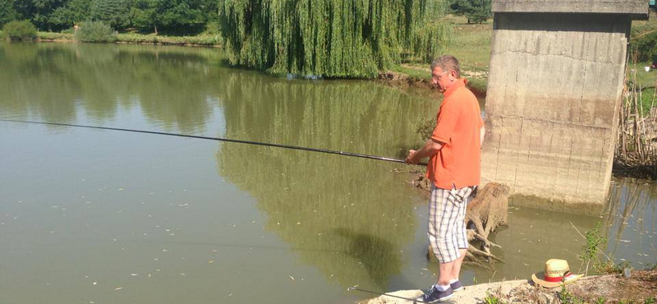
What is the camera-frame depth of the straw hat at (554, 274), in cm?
431.6
